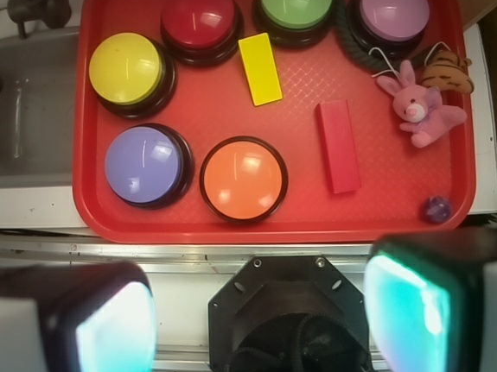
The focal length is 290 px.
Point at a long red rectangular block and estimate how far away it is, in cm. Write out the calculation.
Location: (333, 113)
Edges: (330, 102), (348, 191)
Size in pixels = √((348 − 330)² + (191 − 102)²) = 91 px
Actual size ≈ 9.0 cm
Depth = focal length × actual size ÷ size in pixels = 290 × 9.0 ÷ 91 = 28.7 cm
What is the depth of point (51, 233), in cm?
29.9
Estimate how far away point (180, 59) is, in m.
0.295
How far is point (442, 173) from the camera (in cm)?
29.2
